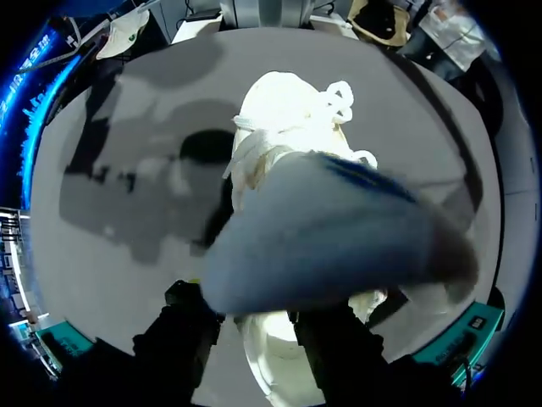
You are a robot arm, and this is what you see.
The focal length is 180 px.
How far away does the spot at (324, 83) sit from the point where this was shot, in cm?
19.0 cm.
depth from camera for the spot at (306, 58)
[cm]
19.4 cm.
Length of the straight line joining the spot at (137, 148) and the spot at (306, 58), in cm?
26.5 cm.
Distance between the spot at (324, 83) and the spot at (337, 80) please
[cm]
2.4 cm.
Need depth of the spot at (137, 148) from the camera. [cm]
18.2 cm.
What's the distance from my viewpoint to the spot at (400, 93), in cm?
19.2 cm.
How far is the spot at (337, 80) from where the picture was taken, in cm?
19.1 cm.
